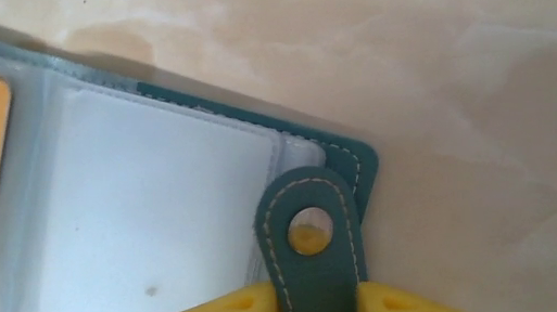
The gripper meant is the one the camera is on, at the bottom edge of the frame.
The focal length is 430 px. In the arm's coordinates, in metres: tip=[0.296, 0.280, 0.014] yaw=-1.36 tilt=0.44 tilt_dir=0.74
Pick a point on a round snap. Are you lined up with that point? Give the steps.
Round snap: pixel (309, 232)
Spot straight below the gripper: (321, 303)
Offset right in the image ≈ 0.000 m
Offset up in the image ≈ 0.017 m
Image right, in the arm's axes = (cos(yaw), sin(yaw)) = (cos(-1.36), sin(-1.36)) = (0.209, -0.978)
Image up, in the arm's axes = (-sin(yaw), cos(yaw)) = (0.978, 0.209)
Move = offset right * image right + offset up * image up = 0.000 * (0.209, -0.978) + 0.017 * (0.978, 0.209) = (0.017, 0.004) m
Target = tip + move = (0.296, 0.280) + (0.017, 0.004) = (0.313, 0.284) m
Length of the move = sqrt(0.017^2 + 0.004^2) = 0.017 m
Lined up (within 0.02 m)? 0.017 < 0.02, so yes
